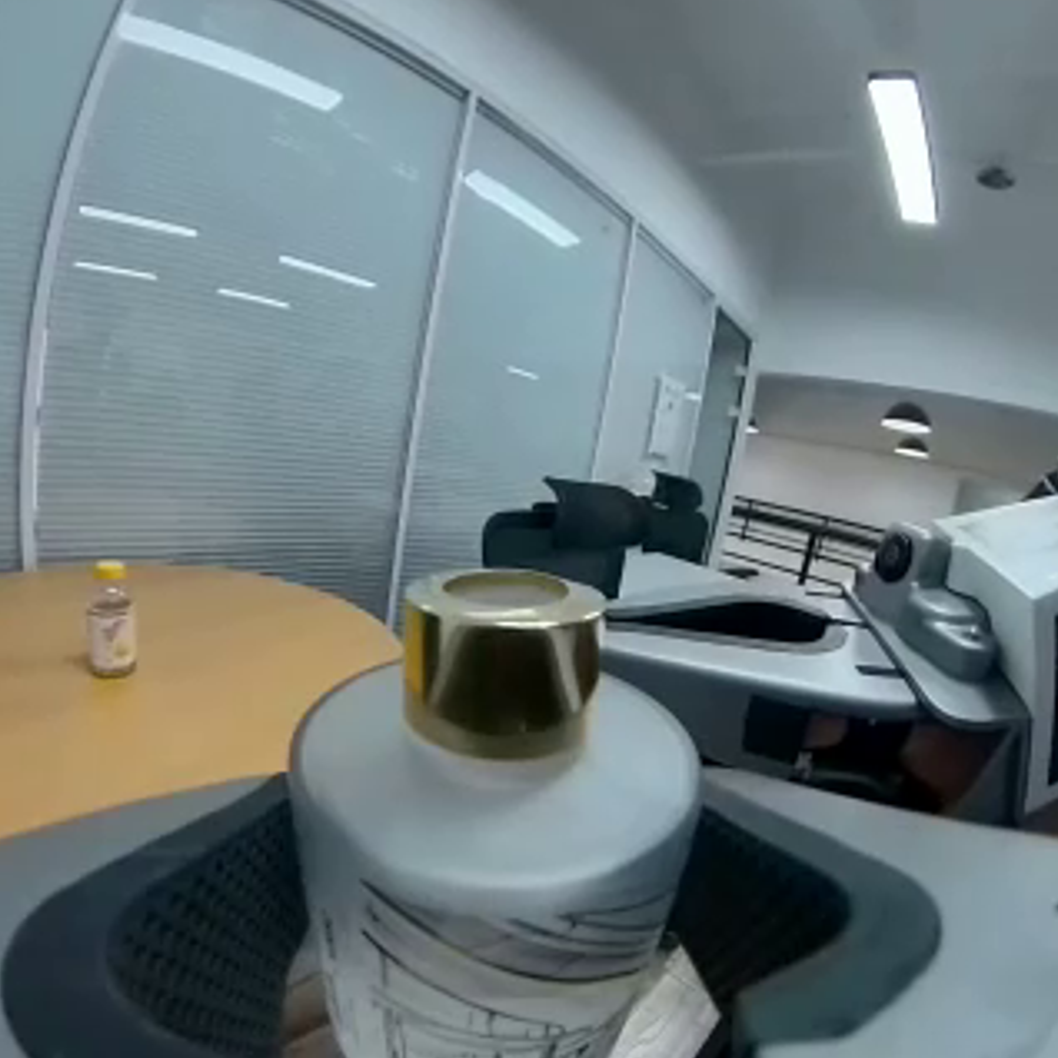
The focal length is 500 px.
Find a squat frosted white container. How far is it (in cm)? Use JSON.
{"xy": [494, 909], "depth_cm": 5.3}
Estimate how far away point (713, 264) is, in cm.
277.8
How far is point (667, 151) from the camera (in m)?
2.214
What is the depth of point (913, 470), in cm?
437.9
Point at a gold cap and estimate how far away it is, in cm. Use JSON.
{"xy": [507, 660], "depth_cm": 6.1}
